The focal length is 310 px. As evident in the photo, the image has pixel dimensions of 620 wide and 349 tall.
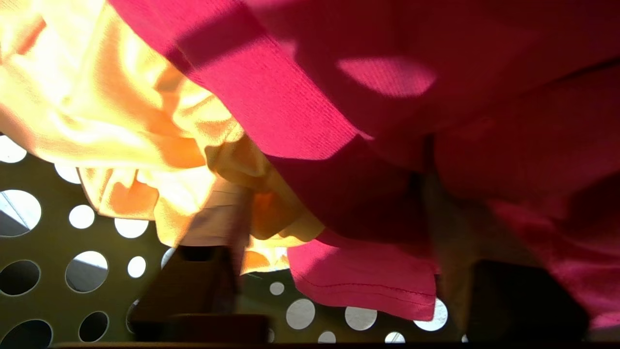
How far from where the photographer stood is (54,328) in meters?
0.134

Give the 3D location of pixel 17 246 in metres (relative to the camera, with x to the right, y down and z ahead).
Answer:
(-0.123, 0.031, 0.132)

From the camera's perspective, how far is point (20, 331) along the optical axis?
0.128 meters

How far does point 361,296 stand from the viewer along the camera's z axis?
0.142m

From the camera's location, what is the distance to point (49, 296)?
0.135 metres

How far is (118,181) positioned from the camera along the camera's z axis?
0.143 m

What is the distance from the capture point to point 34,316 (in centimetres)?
13.1

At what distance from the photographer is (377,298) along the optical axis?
0.463ft

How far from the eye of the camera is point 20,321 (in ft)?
0.418

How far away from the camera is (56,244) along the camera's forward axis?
0.140 metres
